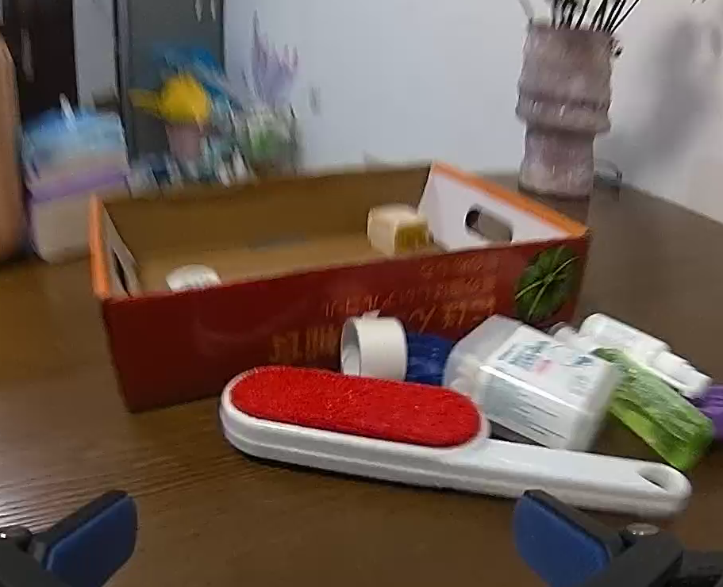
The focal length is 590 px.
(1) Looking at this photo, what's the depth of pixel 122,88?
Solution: 275.0 cm.
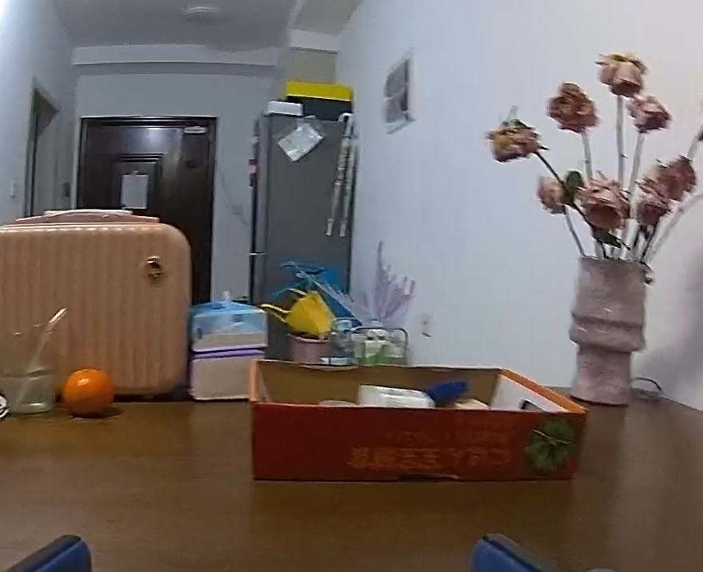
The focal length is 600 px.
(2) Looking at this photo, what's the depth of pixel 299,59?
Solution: 399.6 cm.
